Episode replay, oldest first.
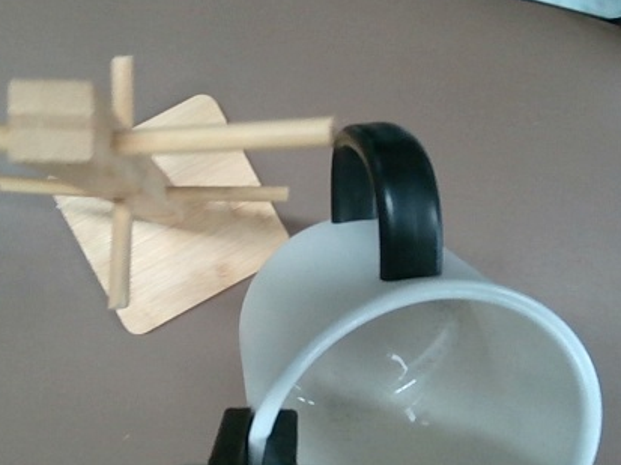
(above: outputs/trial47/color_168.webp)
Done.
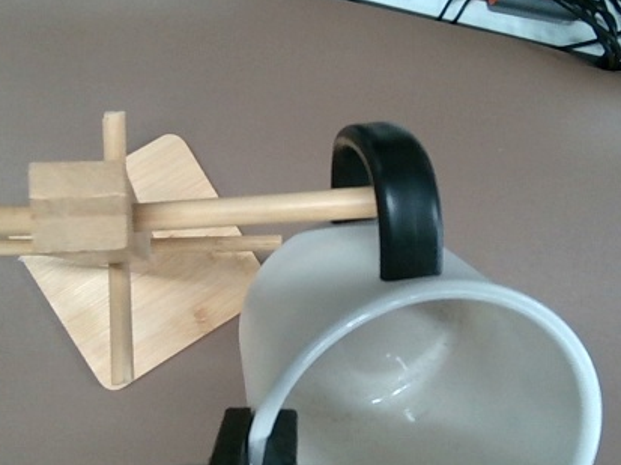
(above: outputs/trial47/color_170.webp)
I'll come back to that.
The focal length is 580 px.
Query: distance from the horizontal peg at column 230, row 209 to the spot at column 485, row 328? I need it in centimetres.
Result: Approx. 9.4 centimeters.
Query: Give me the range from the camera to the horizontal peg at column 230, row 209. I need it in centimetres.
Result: Approx. 18.5 centimeters.
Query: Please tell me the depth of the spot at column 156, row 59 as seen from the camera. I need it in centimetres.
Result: Approx. 50.3 centimeters.
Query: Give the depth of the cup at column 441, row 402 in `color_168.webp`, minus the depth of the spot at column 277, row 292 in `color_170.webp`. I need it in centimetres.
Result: 3.2 centimeters.
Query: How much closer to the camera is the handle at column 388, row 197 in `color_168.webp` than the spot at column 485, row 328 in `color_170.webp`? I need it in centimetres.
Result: 6.0 centimeters.
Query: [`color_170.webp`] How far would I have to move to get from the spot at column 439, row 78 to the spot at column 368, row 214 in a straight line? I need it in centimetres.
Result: Approx. 42.7 centimeters.
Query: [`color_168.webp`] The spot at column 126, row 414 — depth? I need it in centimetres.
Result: Approx. 49.9 centimeters.
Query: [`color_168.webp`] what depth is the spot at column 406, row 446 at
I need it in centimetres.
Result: Approx. 20.3 centimeters.
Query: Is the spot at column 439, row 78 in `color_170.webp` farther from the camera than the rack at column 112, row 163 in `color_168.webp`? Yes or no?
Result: Yes.
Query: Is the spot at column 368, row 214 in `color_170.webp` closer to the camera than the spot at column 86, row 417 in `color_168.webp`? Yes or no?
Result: Yes.
